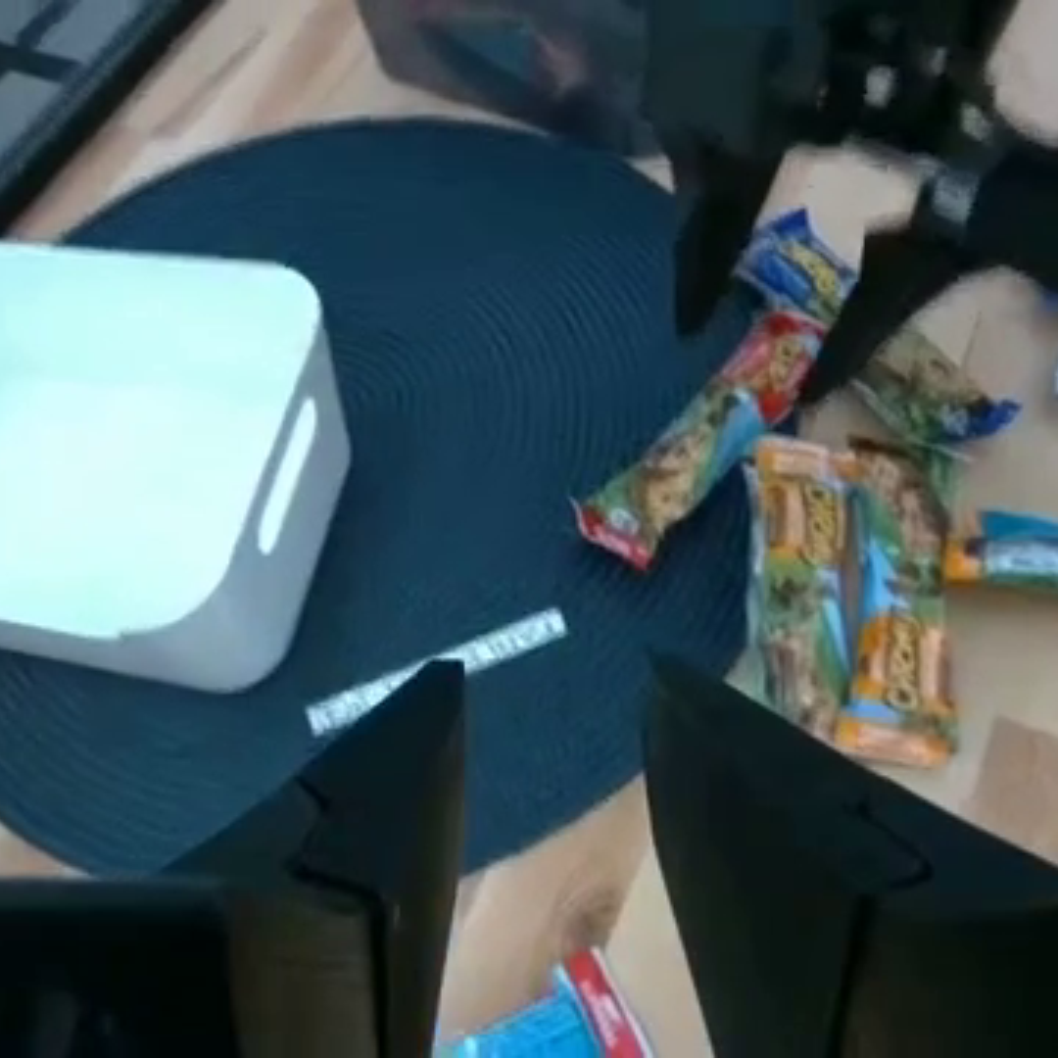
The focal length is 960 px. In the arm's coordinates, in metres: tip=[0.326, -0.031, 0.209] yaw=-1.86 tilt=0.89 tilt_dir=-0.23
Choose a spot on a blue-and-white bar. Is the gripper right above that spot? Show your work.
Blue-and-white bar: pixel (553, 1012)
Spot straight below the gripper: (564, 953)
Error right in the image ≈ -0.004 m
Error up in the image ≈ -0.018 m
Image right, in the arm's axes = (cos(yaw), sin(yaw)) = (cos(-1.86), sin(-1.86)) = (-0.285, -0.958)
Image up, in the arm's axes = (-sin(yaw), cos(yaw)) = (0.958, -0.285)
Move = error right * image right + error up * image up = -0.004 * (-0.285, -0.958) + (-0.018) * (0.958, -0.285) = (-0.016, 0.009) m
Goal = tip + move = (0.326, -0.031) + (-0.016, 0.009) = (0.310, -0.022) m
Length of the move = sqrt((-0.016)^2 + 0.009^2) = 0.018 m
Lined up (within 0.02 m)? 0.018 < 0.02, so yes
